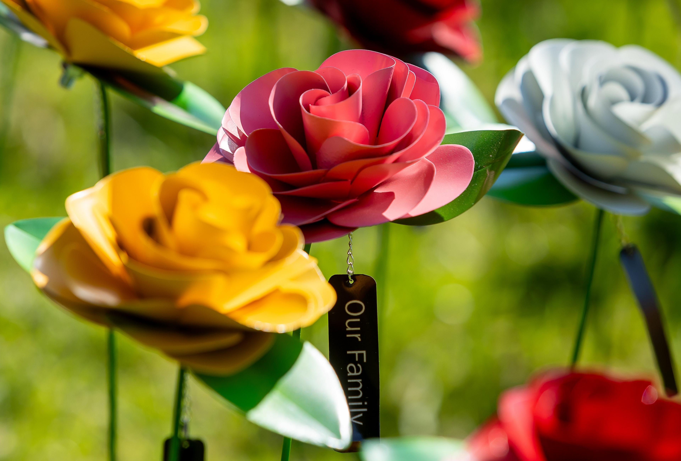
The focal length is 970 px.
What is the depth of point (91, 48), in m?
0.457
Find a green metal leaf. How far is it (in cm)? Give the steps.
Position in the image: (290, 394)
Edge pixels: (195, 374), (349, 420)
Span in the image = sqrt((349 - 195)^2 + (420 - 374)^2) = 161 px
Real span: about 5.7 cm
Distance = focal length * real span / span in the image = 970 * 5.7 / 161 = 34.3 cm
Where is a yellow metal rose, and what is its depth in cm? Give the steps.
Position in the image: (184, 263)
Edge pixels: (46, 237), (334, 294)
Span in the image = sqrt((334 - 46)^2 + (294 - 237)^2) = 294 px
Real span: about 10.1 cm
Distance = focal length * real span / span in the image = 970 * 10.1 / 294 = 33.3 cm
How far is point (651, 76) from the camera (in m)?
0.544
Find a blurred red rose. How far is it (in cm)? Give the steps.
Position in the image: (346, 144)
Edge pixels: (220, 129), (473, 160)
Span in the image = sqrt((473 - 220)^2 + (160 - 129)^2) = 255 px
Real span: about 10.1 cm
Distance = focal length * real span / span in the image = 970 * 10.1 / 255 = 38.4 cm
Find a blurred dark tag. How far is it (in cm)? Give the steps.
Position in the image: (356, 351)
Edge pixels: (346, 275), (357, 449)
Span in the image = sqrt((357 - 346)^2 + (449 - 275)^2) = 174 px
Real span: about 7.6 cm
Distance = focal length * real span / span in the image = 970 * 7.6 / 174 = 42.4 cm
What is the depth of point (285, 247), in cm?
33.6
